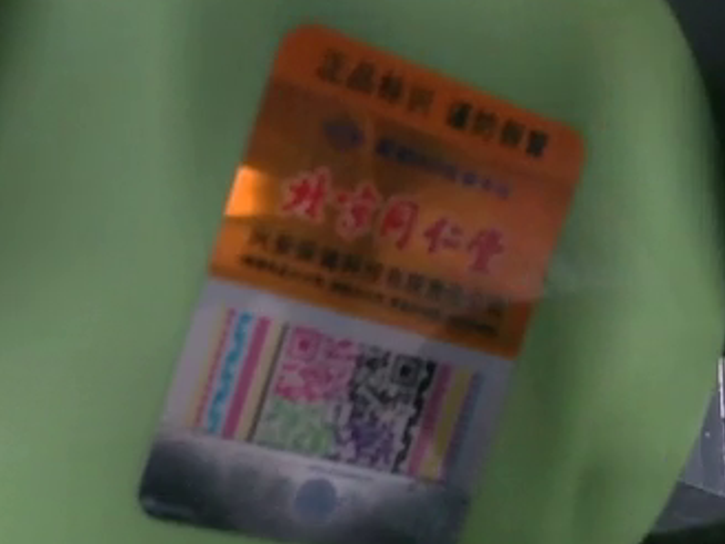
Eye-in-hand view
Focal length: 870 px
> Relative to the camera, is the point at x=456, y=293 farther off than the point at x=697, y=467?
No
> What's the length of the vector from the point at x=49, y=259 to the point at x=551, y=542? Roughly is fine. Answer in a sentence.
Measured point to point, the point at x=49, y=259 and the point at x=551, y=542 are 4 cm apart.
> Taking 3 cm as the threshold, is the point at x=551, y=542 beyond it from the camera?
Yes
> Note to self: check how much farther the point at x=719, y=447 is from the camera than the point at x=129, y=365. Roughly is fine. Answer in a sentence.
Along the depth axis, the point at x=719, y=447 lies beyond the point at x=129, y=365 by 28 cm.
> Estimate the real-world distance between the point at x=719, y=447 and the point at x=78, y=208. Roughly is fine. Answer in a sentence.
Taking depth into account, the point at x=719, y=447 and the point at x=78, y=208 are 33 cm apart.
> Range to the point at x=78, y=208? Roughly is fine. Answer in a sentence.
The range from the camera to the point at x=78, y=208 is 5 cm.
